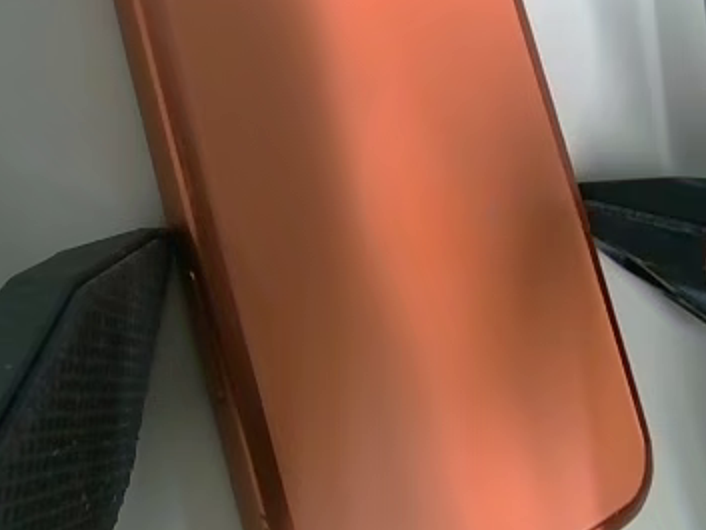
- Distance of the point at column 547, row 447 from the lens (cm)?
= 11.1
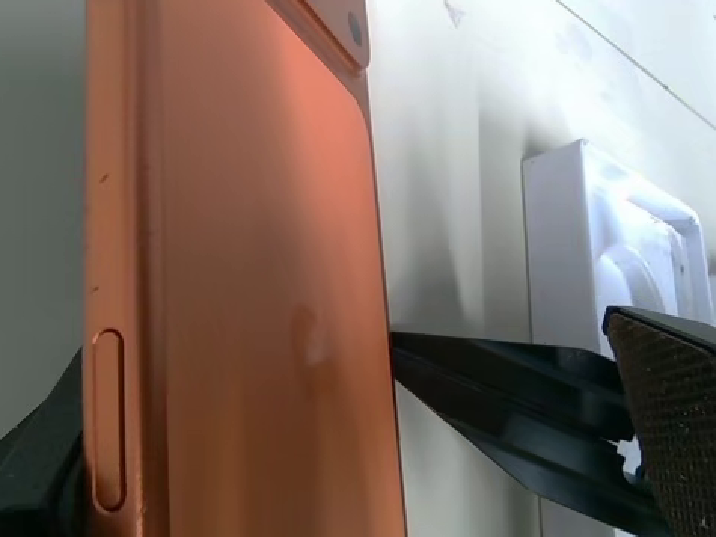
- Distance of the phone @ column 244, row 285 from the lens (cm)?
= 8.0
